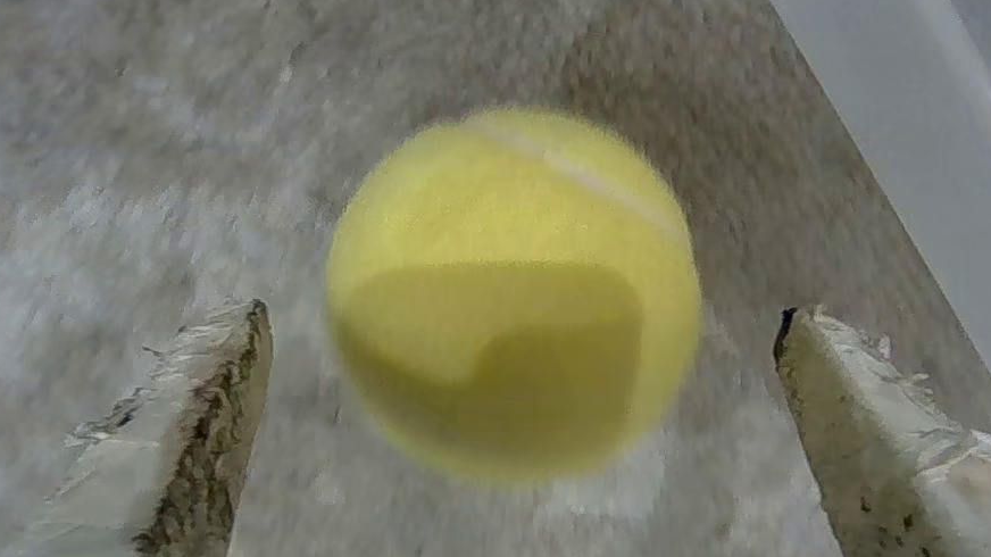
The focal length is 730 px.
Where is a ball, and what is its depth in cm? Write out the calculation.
Position in the image: (514, 294)
Edge pixels: (331, 332), (692, 260)
Span in the image = sqrt((692 - 331)^2 + (332 - 260)^2) = 368 px
Real span: about 6.4 cm
Depth = focal length * real span / span in the image = 730 * 6.4 / 368 = 12.7 cm
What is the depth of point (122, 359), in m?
0.187
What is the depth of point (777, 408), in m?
0.175
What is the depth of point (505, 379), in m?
0.122
